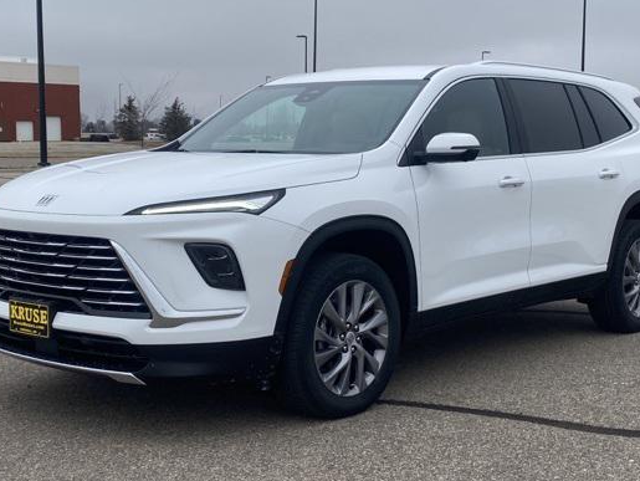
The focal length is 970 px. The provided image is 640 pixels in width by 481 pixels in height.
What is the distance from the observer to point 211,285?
4293 millimetres

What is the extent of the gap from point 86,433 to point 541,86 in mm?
3630

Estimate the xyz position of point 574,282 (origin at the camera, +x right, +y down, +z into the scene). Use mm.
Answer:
(1651, 274, 6261)

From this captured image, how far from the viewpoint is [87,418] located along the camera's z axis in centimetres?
490

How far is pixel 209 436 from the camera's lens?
461cm

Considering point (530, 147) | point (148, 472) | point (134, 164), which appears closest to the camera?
point (148, 472)

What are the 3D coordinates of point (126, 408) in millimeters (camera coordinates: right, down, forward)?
(-1006, 871, 5066)

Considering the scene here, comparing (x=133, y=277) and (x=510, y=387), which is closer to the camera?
(x=133, y=277)

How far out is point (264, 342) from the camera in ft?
14.5

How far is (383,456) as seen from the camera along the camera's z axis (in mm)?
4316

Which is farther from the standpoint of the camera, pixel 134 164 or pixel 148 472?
pixel 134 164

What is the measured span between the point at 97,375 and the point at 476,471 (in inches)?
68.7

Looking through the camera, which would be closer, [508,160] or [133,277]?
[133,277]

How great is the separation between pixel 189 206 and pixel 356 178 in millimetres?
954

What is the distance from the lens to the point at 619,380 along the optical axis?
558 cm

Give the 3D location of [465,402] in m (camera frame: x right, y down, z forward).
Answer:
(0.78, 0.86, 5.17)

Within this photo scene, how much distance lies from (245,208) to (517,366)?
2.42 metres

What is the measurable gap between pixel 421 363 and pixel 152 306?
2.33m

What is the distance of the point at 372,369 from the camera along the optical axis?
4937mm

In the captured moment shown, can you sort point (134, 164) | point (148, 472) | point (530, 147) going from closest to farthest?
point (148, 472) → point (134, 164) → point (530, 147)

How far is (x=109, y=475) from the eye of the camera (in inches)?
162

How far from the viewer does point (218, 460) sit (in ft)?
14.1

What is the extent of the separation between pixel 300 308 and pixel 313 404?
1.60 ft
